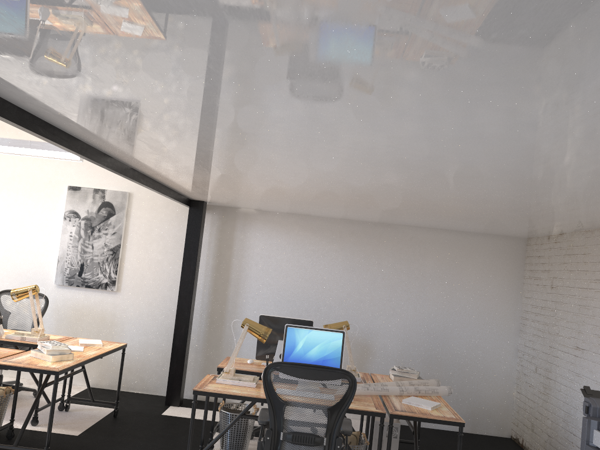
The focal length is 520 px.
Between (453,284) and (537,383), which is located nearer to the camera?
(537,383)

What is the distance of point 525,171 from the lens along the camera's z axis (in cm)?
267

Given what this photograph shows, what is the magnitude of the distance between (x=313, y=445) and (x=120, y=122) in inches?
85.8

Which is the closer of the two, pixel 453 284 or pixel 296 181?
pixel 296 181

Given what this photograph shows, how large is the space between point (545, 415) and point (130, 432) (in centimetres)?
398

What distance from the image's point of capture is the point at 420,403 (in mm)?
3903

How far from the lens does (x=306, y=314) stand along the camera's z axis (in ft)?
19.9

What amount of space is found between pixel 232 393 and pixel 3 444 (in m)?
2.02

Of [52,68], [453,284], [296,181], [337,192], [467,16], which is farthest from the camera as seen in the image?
[453,284]

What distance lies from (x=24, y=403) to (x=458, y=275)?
4.85 m

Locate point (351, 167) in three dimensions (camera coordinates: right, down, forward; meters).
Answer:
(0.30, -0.33, 3.07)

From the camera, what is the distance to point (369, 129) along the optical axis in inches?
86.7

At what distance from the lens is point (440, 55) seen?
4.62 feet

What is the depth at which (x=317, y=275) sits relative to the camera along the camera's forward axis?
20.0 feet

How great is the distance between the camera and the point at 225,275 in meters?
6.14

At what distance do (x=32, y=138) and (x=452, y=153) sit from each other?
18.4 feet

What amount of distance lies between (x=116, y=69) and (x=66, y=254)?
4946 mm

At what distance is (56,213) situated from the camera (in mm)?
6270

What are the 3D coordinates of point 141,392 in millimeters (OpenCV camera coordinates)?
(-1851, 1958, 6061)

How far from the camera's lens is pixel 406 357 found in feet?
19.7

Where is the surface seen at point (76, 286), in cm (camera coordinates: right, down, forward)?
(-264, 72, 614)

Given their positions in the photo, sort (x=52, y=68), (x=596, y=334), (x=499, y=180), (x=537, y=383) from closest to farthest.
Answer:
(x=52, y=68) < (x=499, y=180) < (x=596, y=334) < (x=537, y=383)

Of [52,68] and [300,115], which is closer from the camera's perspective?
[52,68]
